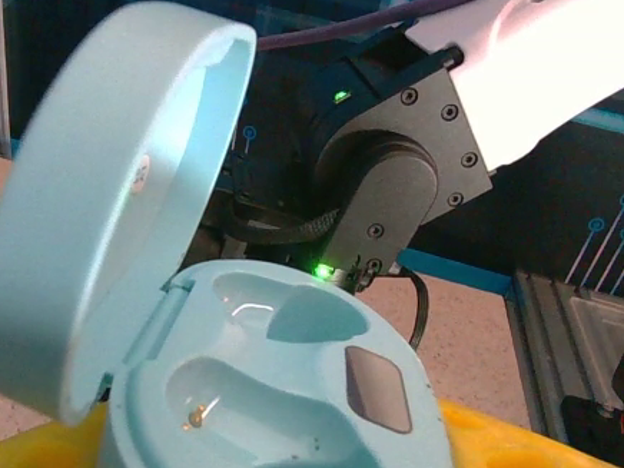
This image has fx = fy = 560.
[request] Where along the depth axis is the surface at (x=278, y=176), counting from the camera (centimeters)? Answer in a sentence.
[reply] The surface at (x=278, y=176) is at a depth of 25cm.
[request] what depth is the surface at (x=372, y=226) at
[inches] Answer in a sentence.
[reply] The surface at (x=372, y=226) lies at roughly 8in from the camera.
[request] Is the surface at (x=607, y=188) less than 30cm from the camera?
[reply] No.
